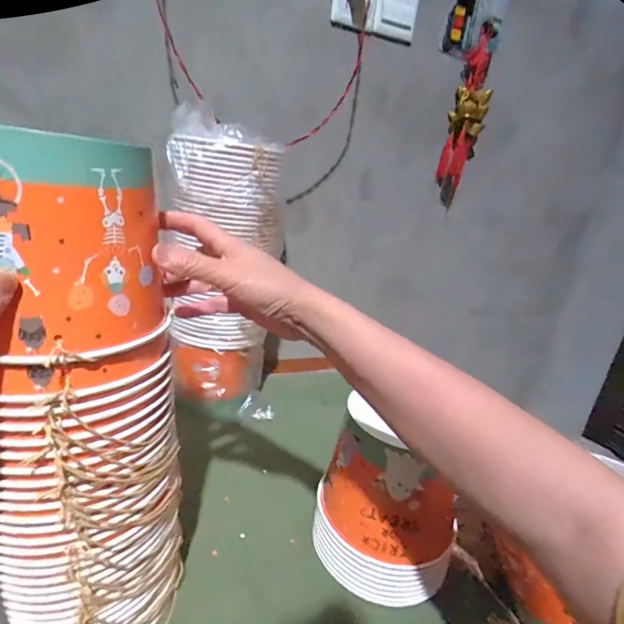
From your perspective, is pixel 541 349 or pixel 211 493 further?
pixel 541 349

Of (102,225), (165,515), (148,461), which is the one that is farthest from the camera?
(165,515)

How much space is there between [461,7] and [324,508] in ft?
3.156

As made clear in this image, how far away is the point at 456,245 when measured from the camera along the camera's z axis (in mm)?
1550

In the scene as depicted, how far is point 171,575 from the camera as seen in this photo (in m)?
0.418

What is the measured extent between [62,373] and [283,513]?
1.205ft

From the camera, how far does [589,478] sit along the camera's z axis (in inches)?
9.64

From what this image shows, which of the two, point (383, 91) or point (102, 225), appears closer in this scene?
point (102, 225)

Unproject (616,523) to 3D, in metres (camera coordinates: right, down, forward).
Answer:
(0.168, 0.117, 0.227)

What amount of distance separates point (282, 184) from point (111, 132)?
12.62 inches

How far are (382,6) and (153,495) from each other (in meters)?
0.866

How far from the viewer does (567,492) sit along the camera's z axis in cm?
24.0

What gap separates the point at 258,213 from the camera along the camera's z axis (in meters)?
0.603

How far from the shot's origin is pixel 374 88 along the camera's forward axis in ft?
2.620

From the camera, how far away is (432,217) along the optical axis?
3.325 ft

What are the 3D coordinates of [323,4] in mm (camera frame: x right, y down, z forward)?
(20, -544, 728)

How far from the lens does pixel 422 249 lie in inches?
47.60

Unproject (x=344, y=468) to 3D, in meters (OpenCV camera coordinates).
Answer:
(0.035, 0.167, 0.441)

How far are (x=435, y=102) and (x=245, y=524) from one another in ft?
2.826

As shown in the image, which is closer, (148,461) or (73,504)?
(73,504)

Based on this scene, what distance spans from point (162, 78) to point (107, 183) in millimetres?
538

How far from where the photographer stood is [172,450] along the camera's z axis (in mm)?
373

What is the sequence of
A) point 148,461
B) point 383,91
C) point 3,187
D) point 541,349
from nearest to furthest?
point 3,187, point 148,461, point 383,91, point 541,349
